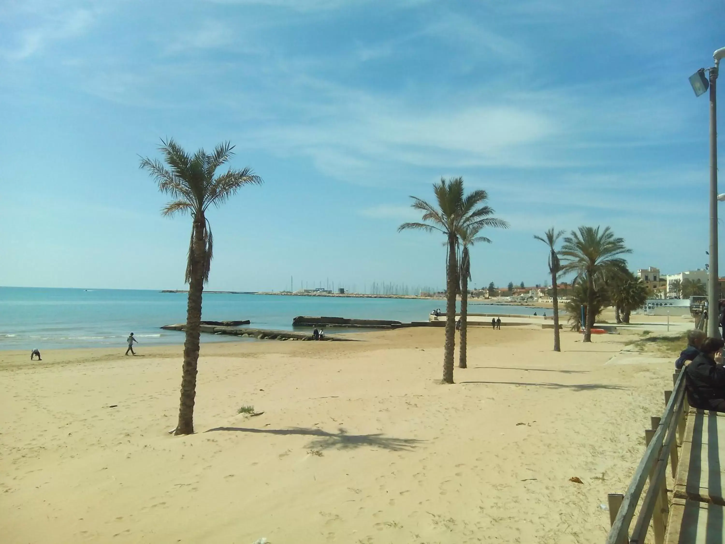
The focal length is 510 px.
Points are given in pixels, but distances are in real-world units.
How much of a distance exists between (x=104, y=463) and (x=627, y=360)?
1829cm

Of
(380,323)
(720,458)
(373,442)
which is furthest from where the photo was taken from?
(380,323)

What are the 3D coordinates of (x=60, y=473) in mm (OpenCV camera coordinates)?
(-5051, 3356, 8453)

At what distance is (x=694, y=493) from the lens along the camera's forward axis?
14.5 feet

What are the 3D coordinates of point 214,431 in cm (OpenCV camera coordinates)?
(-307, 332, 1055)

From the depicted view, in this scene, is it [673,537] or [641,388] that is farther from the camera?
[641,388]

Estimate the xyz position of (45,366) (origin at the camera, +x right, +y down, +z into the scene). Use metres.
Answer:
(-15.34, 4.59, 24.50)

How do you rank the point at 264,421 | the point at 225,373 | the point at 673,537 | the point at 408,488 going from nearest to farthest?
1. the point at 673,537
2. the point at 408,488
3. the point at 264,421
4. the point at 225,373

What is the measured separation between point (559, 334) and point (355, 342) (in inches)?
637

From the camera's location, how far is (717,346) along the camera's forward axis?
21.7ft

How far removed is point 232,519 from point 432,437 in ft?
13.9

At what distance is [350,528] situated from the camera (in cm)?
580

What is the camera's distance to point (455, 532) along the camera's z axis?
5.51m

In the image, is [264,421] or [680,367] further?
[264,421]

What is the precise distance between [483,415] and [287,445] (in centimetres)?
429

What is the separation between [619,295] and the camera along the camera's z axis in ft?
167

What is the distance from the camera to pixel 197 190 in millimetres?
10750

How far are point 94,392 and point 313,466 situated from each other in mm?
11362

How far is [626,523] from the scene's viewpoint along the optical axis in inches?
107

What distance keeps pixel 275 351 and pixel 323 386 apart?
60.8 ft

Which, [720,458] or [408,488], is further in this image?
[408,488]

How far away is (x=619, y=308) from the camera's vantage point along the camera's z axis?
174 feet

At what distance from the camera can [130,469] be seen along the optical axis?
8406mm
